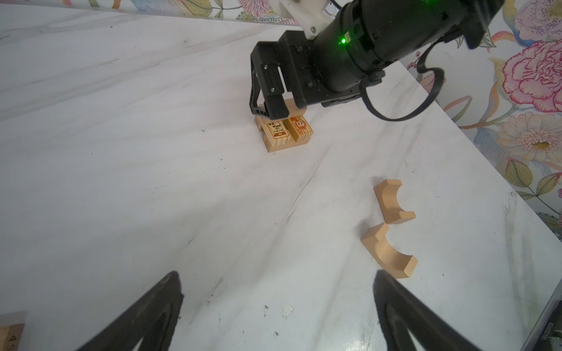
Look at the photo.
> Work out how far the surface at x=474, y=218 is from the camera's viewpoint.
The depth is 36.8cm.
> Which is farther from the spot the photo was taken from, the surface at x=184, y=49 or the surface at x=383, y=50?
The surface at x=184, y=49 lies farther out.
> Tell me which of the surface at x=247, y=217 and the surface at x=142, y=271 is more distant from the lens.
The surface at x=247, y=217 is deeper.
